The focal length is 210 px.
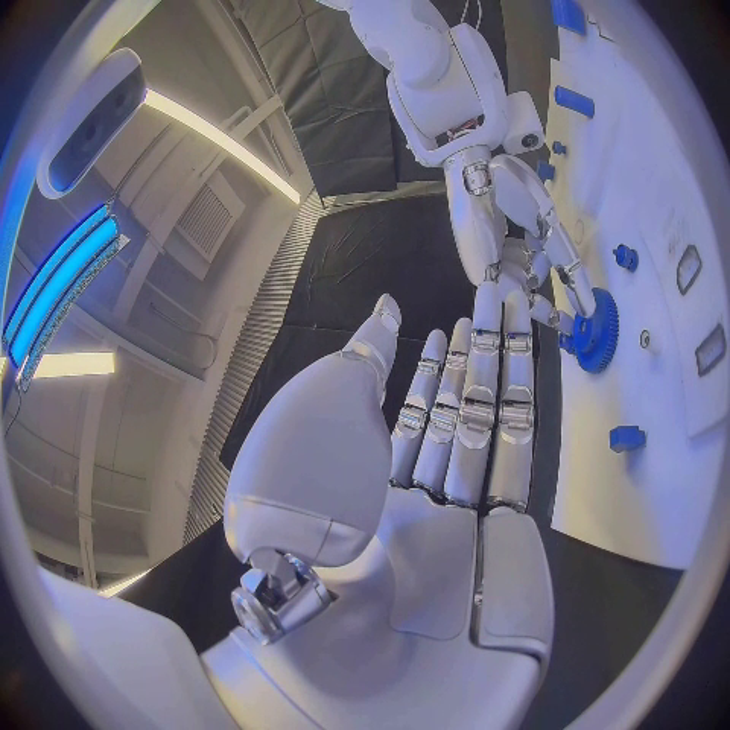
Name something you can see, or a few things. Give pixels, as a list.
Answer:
- gear [593,330]

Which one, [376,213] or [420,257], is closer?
[420,257]

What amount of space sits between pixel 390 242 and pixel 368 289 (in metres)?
0.252

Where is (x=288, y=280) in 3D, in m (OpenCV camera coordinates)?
(-0.569, -0.489, 1.361)

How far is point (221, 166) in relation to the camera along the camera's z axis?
1369 millimetres

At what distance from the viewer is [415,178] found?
1069 mm

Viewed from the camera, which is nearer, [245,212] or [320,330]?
[320,330]

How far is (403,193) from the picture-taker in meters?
1.108

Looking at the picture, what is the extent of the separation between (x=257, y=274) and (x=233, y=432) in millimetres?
1187

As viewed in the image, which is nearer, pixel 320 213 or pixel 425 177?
pixel 425 177

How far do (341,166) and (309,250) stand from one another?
19.62 inches

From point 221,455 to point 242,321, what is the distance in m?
0.867

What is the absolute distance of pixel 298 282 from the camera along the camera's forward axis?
1.249 meters

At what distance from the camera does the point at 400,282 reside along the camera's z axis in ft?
2.943

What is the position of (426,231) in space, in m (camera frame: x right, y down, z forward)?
(0.288, -0.538, 0.930)

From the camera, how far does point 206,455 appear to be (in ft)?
3.926

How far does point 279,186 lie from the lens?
57.23 inches

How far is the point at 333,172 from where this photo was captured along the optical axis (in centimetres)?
112.4
